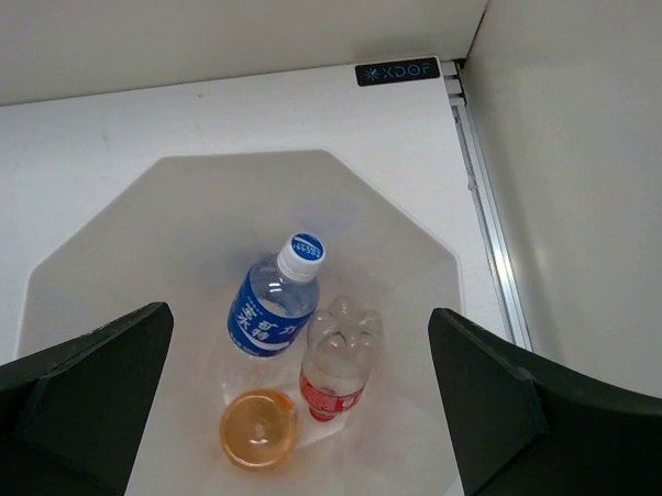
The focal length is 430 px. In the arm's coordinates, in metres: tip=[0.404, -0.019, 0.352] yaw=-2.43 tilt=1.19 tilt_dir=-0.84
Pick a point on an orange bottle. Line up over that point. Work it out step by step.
Orange bottle: pixel (258, 430)
Where the gripper would land: (316, 368)
Gap right in the image ≈ -0.048 m
Gap up in the image ≈ -0.050 m
Image right, in the arm's axes = (cos(yaw), sin(yaw)) = (cos(-2.43), sin(-2.43)) = (-0.757, -0.653)
Image up, in the arm's axes = (-sin(yaw), cos(yaw)) = (0.653, -0.757)
Move = gap right × image right + gap up × image up = -0.048 × (-0.757, -0.653) + (-0.050) × (0.653, -0.757) = (0.004, 0.069) m
Goal = tip + move = (0.404, -0.019) + (0.004, 0.069) = (0.408, 0.050) m
Length of the move = √(0.004² + 0.069²) = 0.069 m
Lined up before the move (within 0.02 m)? 0.069 ≥ 0.02, so no
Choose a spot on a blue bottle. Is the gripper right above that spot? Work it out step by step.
Blue bottle: pixel (277, 309)
Where the gripper would land: (316, 368)
Gap right in the image ≈ -0.027 m
Gap up in the image ≈ 0.038 m
Image right, in the arm's axes = (cos(yaw), sin(yaw)) = (cos(-2.43), sin(-2.43)) = (-0.757, -0.653)
Image up, in the arm's axes = (-sin(yaw), cos(yaw)) = (0.653, -0.757)
Move = gap right × image right + gap up × image up = -0.027 × (-0.757, -0.653) + 0.038 × (0.653, -0.757) = (0.045, -0.011) m
Goal = tip + move = (0.404, -0.019) + (0.045, -0.011) = (0.449, -0.030) m
Length of the move = √(0.045² + (-0.011)²) = 0.046 m
Lined up (within 0.02 m)? 0.046 ≥ 0.02, so no
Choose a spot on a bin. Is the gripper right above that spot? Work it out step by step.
Bin: pixel (153, 254)
Where the gripper would land: (316, 368)
Gap right in the image ≈ -0.097 m
Gap up in the image ≈ 0.059 m
Image right, in the arm's axes = (cos(yaw), sin(yaw)) = (cos(-2.43), sin(-2.43)) = (-0.757, -0.653)
Image up, in the arm's axes = (-sin(yaw), cos(yaw)) = (0.653, -0.757)
Move = gap right × image right + gap up × image up = -0.097 × (-0.757, -0.653) + 0.059 × (0.653, -0.757) = (0.112, 0.019) m
Goal = tip + move = (0.404, -0.019) + (0.112, 0.019) = (0.516, 0.000) m
Length of the move = √(0.112² + 0.019²) = 0.114 m
Lined up (within 0.02 m)? 0.114 ≥ 0.02, so no
